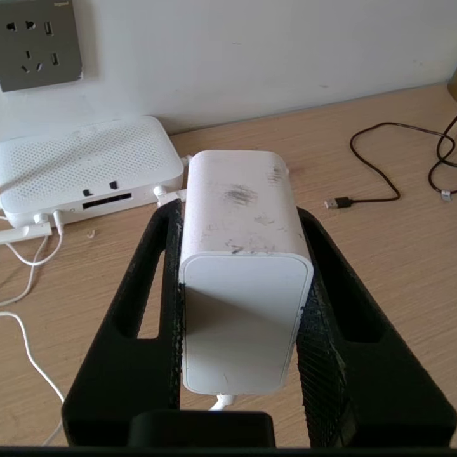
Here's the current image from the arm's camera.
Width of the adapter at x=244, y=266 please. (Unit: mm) Around 30 millimeters, I'd say.
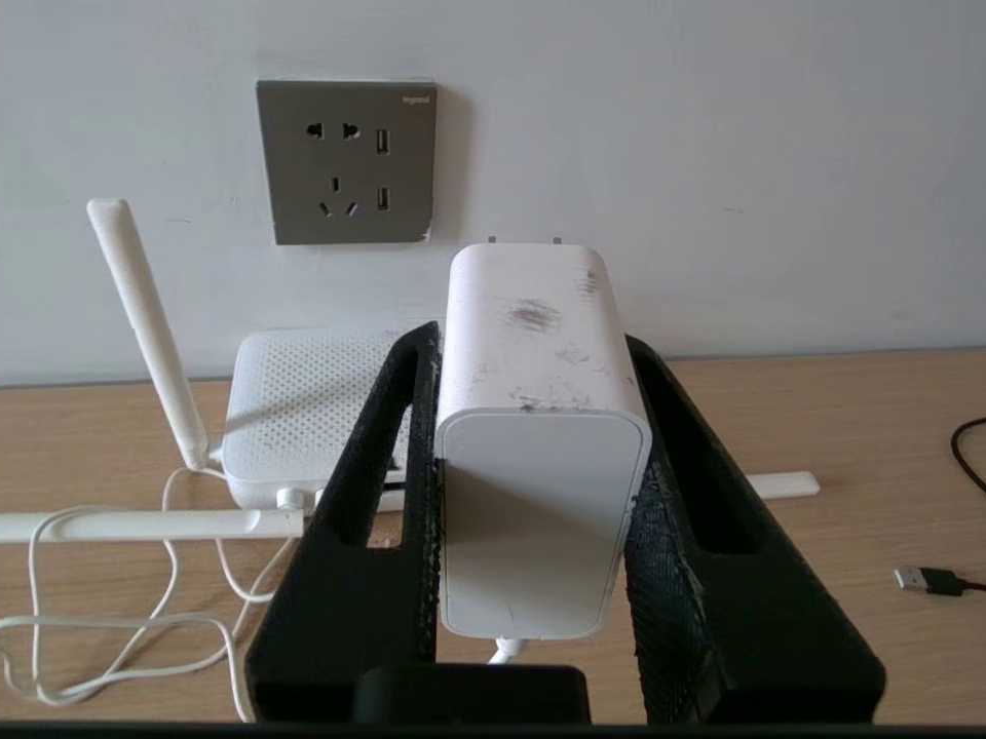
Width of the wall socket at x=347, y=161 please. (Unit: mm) Around 84 millimeters, I'd say.
